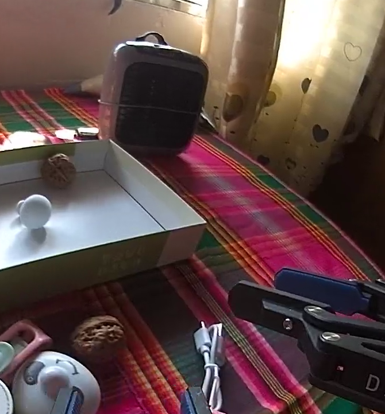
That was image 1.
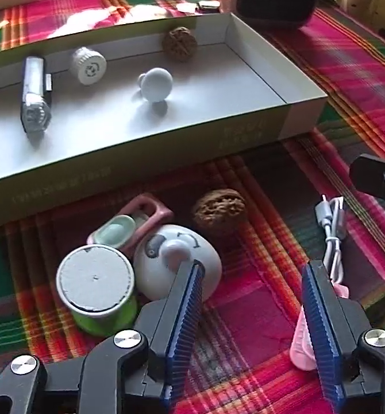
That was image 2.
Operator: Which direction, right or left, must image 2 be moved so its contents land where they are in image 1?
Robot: left
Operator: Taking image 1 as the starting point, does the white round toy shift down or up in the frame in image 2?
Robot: up
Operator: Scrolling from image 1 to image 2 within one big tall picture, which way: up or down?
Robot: down
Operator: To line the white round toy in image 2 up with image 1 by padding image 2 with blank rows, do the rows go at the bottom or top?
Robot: top
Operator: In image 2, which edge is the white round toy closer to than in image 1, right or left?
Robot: right
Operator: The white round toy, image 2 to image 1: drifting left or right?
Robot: left
